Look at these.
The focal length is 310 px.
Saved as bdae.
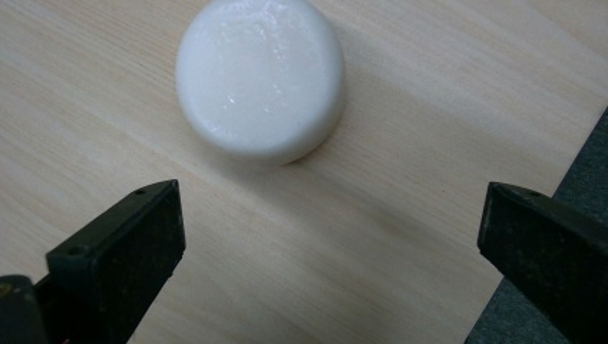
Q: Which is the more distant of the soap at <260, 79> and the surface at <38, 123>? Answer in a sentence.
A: The surface at <38, 123> is the farther one.
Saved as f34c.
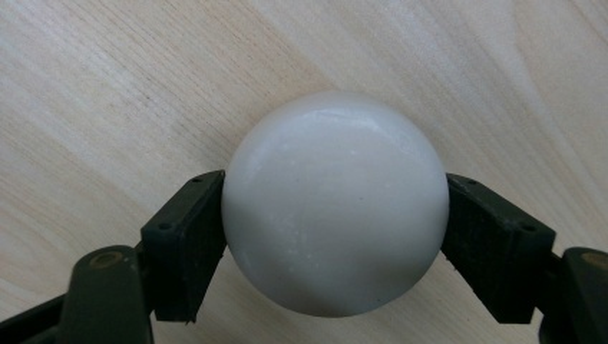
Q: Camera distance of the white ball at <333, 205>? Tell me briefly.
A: Roughly 0.073 meters.
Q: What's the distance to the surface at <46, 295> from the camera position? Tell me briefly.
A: Roughly 0.126 meters.
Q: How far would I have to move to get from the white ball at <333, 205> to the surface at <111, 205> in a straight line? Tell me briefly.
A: Just about 0.092 meters.
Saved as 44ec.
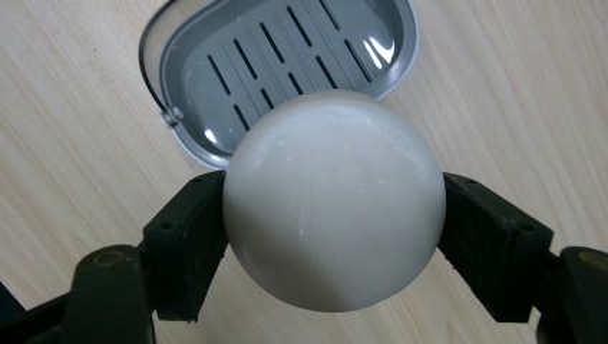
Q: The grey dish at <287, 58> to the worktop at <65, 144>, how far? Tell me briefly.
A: Roughly 0.154 meters in a straight line.
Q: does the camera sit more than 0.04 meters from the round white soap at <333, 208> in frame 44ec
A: Yes.
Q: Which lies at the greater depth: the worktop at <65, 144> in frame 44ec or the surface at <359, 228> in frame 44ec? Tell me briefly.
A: the worktop at <65, 144> in frame 44ec
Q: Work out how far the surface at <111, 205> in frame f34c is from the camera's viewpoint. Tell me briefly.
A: Close to 0.118 meters.
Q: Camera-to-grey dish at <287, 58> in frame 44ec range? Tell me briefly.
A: About 0.186 meters.
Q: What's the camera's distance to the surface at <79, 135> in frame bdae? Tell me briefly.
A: 0.162 meters, roughly.
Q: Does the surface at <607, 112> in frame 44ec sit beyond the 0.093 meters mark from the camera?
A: Yes.
